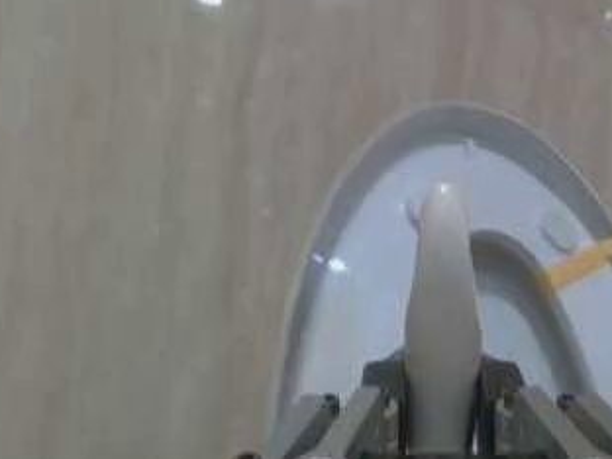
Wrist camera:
1. Can you tell how far the point at x=426, y=148 is from the camera? (in cm) Roughly is fine.
About 63 centimetres.
2. What is the depth value of the point at x=607, y=0? (in cm) Roughly is fine.
About 95 centimetres.
3. Let me know the depth of the point at x=163, y=67. (in cm) Roughly is fine.
About 84 centimetres.
4. Guess how far the point at x=348, y=71 is from the lens. (in cm) Roughly is fine.
About 87 centimetres.
5. Checking: how far is the point at x=144, y=157 from my camera right now? (in cm) Roughly is fine.
About 82 centimetres.
